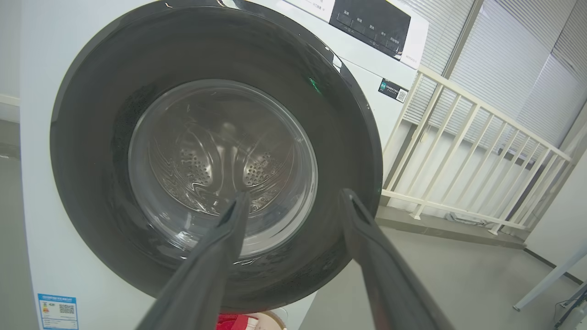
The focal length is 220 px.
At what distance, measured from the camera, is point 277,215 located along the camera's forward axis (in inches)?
18.13

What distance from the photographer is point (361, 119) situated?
0.318 metres

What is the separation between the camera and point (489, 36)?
5.053 ft

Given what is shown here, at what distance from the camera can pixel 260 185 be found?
1.496ft

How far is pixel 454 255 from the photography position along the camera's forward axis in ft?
5.337

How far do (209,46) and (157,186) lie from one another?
10.43 inches

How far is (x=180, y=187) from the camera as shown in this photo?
0.429 metres

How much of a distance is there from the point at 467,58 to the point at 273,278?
2024 millimetres

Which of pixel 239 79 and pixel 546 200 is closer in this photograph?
pixel 239 79

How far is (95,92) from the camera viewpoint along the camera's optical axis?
0.289 metres

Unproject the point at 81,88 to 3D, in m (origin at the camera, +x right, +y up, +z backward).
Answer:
(-0.281, 0.119, -0.279)

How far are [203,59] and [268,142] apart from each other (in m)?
0.166

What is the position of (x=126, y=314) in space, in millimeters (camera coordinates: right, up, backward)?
(-367, -297, -469)

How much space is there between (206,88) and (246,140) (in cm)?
10.9

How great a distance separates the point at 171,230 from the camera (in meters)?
0.422

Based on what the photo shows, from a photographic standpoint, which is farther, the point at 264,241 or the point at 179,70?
the point at 264,241

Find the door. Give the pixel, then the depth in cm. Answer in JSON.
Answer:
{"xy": [215, 151], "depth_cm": 42.0}

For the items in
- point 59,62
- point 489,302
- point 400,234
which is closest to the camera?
point 59,62
